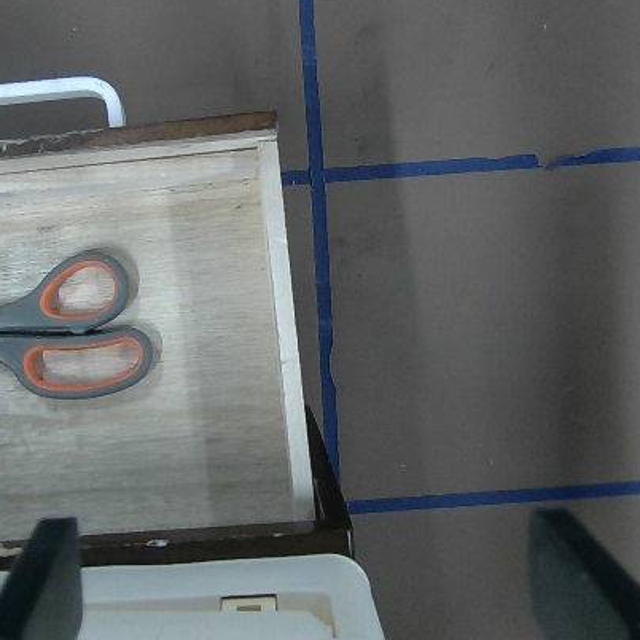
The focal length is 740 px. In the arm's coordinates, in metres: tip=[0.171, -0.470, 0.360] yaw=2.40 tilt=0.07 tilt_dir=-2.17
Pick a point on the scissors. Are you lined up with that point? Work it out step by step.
Scissors: pixel (43, 336)
Going straight down, the gripper lands at: (273, 357)
Error right in the picture ≈ -0.126 m
Error up in the picture ≈ 0.010 m
Picture right, in the arm's axes = (cos(yaw), sin(yaw)) = (cos(2.40), sin(2.40)) = (-0.737, 0.675)
Picture up, in the arm's axes = (-sin(yaw), cos(yaw)) = (-0.675, -0.737)
Move = error right × picture right + error up × picture up = -0.126 × (-0.737, 0.675) + 0.010 × (-0.675, -0.737) = (0.086, -0.092) m
Target = tip + move = (0.171, -0.470) + (0.086, -0.092) = (0.257, -0.562) m
Distance to move = √(0.086² + (-0.092)²) = 0.126 m
Lined up (within 0.02 m)? 0.126 ≥ 0.02, so no
